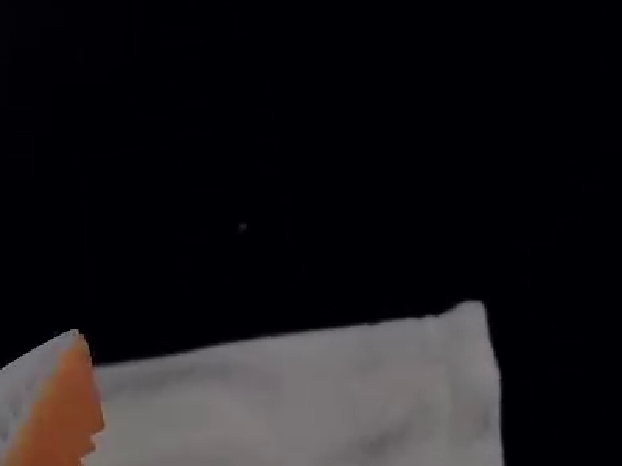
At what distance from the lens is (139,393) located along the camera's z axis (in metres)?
0.368

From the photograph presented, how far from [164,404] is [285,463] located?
0.216 feet

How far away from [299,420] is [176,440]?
0.191 ft

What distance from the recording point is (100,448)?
1.198ft

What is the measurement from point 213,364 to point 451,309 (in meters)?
0.104

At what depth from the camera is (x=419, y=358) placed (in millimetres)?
319

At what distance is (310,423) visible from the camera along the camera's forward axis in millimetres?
327

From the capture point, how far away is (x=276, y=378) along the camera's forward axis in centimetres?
34.2

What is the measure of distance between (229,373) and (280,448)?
0.042 m

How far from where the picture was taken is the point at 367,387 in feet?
1.061

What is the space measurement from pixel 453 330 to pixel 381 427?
46 millimetres

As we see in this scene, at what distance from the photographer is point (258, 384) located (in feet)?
1.129

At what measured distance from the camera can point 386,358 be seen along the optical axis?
1.067ft

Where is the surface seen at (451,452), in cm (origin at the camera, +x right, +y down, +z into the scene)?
(4.9, 7.9, 29.7)

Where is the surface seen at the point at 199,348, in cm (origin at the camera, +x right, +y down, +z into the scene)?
(-4.8, 5.0, 36.4)

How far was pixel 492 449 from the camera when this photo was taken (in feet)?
0.958

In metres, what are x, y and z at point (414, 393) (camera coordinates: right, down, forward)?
(0.038, 0.060, 0.314)

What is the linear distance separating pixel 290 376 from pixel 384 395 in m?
0.042
